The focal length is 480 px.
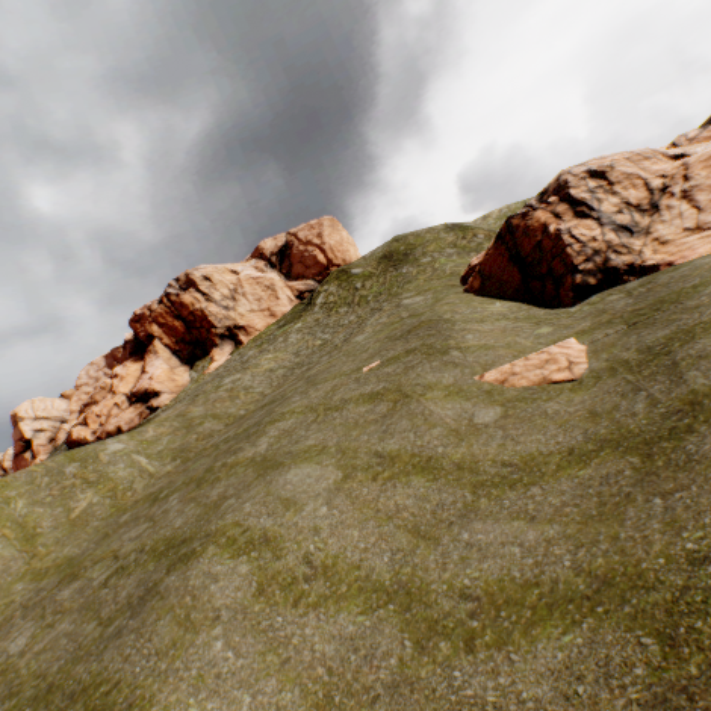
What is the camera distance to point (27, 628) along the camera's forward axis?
1241 cm

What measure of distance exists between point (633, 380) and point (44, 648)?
542 inches

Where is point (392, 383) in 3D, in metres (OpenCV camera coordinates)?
(1.18, 0.86, 16.04)

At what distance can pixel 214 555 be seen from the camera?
10014mm

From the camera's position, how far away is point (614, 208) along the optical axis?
65.5 ft

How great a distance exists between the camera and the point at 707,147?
20623 mm

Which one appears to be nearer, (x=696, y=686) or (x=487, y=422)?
(x=696, y=686)

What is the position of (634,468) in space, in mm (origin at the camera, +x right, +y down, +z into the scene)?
(4253, 1687, 7701)

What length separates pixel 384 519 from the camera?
9.76 m

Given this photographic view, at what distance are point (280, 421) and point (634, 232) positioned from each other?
15649 millimetres

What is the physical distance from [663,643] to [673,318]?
29.5ft

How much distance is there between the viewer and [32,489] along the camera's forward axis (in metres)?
20.4

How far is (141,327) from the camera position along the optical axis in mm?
51398

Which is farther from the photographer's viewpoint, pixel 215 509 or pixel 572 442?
pixel 215 509

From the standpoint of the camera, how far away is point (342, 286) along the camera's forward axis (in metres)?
42.6

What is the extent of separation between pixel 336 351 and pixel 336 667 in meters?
21.1

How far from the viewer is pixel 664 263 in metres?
16.3

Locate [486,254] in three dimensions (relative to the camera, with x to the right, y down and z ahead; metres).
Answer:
(7.00, -5.49, 25.85)

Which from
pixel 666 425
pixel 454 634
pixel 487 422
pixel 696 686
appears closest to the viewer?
pixel 696 686

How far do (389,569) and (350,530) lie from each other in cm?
146

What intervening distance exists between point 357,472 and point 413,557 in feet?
10.4

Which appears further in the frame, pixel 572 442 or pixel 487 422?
pixel 487 422

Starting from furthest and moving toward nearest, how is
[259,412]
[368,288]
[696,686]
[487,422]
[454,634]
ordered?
1. [368,288]
2. [259,412]
3. [487,422]
4. [454,634]
5. [696,686]
